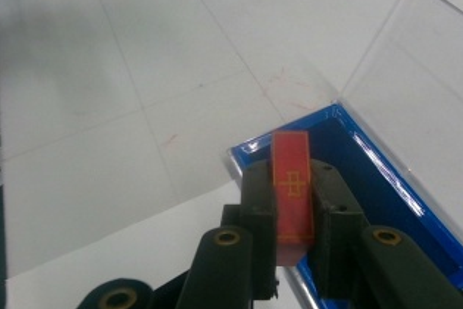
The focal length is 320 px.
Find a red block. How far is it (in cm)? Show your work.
Position in the image: (290, 141)
Endpoints: (289, 130), (296, 263)
Size in pixels = sqrt((296 - 289)^2 + (263 - 130)^2) = 133 px
True size ≈ 4.1 cm
Distance from the camera = focal length * true size / size in pixels = 320 * 4.1 / 133 = 9.9 cm
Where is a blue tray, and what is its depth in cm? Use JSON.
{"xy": [394, 206], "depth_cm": 18.1}
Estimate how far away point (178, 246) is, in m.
0.192
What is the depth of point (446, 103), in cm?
23.9
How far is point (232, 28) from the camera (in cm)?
29.5
